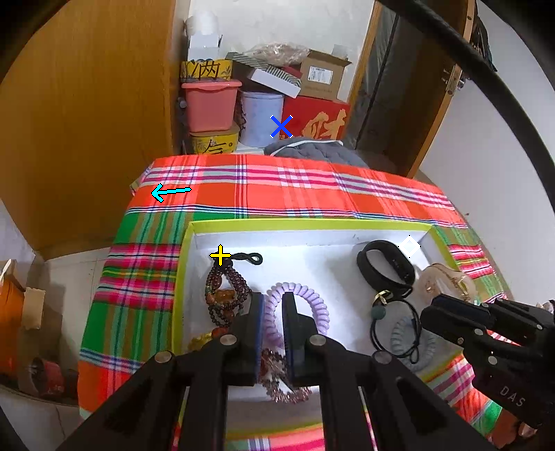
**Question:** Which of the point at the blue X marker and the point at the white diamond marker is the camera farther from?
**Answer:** The point at the blue X marker

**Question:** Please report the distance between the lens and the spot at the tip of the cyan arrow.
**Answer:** Approximately 0.224 m

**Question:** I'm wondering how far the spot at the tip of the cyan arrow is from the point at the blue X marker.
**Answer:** Approximately 0.873 m

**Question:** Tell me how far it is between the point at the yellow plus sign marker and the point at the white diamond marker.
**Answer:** Approximately 0.222 m

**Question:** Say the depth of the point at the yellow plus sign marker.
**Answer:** Approximately 0.165 m

